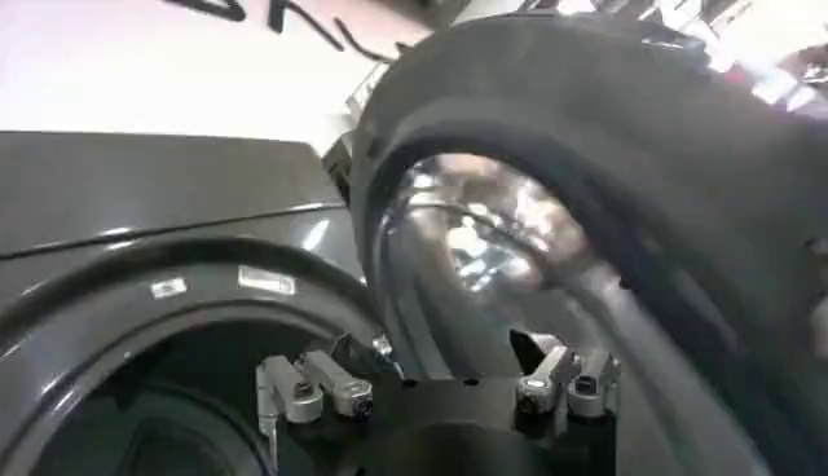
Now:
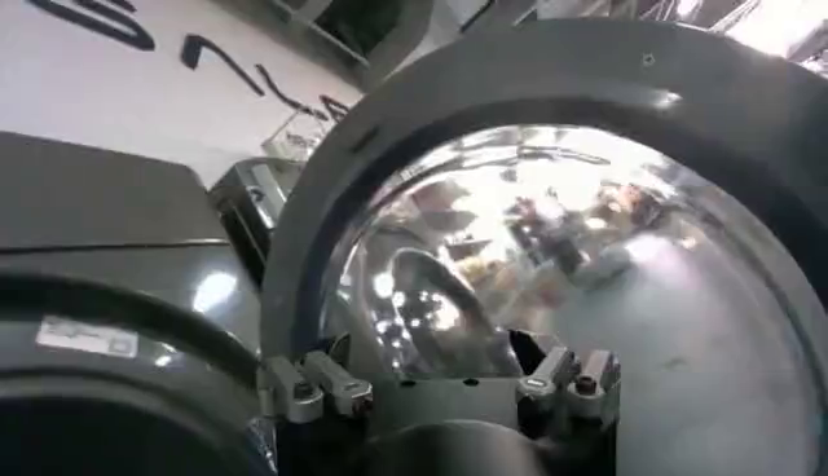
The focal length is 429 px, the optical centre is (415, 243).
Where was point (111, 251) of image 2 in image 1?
[270, 217]
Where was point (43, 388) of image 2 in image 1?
[250, 313]
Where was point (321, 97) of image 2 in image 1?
[397, 45]
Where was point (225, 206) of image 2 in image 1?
[336, 170]
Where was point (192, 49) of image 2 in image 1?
[276, 13]
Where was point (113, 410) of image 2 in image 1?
[288, 329]
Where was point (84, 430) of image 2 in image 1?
[274, 340]
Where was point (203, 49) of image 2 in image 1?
[286, 11]
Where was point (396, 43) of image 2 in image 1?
out of view
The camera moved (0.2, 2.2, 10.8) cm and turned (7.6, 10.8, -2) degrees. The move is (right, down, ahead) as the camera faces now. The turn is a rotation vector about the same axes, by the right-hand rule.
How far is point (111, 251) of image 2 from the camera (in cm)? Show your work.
In image 1: (270, 217)
Lens distortion: small
Corrected for the turn = (270, 217) rotated by (-7.6, -10.8, 2) degrees = (173, 267)
Parallax in x = 173 - 111 = 62 px
Pixels from centre = 173 - 415 = -242 px
Depth = (focal length * move right - pixels from centre * move ahead) / parallax = (429 * 0.2 - (-242) * 10.8) / 62 = (85.8 - (-2613.6)) / 62 = 2699.4 / 62 = 43.5 cm
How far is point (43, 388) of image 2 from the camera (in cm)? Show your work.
In image 1: (250, 313)
Lens distortion: small
Corrected for the turn = (250, 313) rotated by (-7.6, -10.8, 2) degrees = (137, 375)
Parallax in x = 137 - 43 = 94 px
Pixels from centre = 137 - 415 = -278 px
Depth = (focal length * move right - pixels from centre * move ahead) / parallax = (429 * 0.2 - (-278) * 10.8) / 94 = (85.8 - (-3002.4)) / 94 = 3088.2 / 94 = 32.9 cm
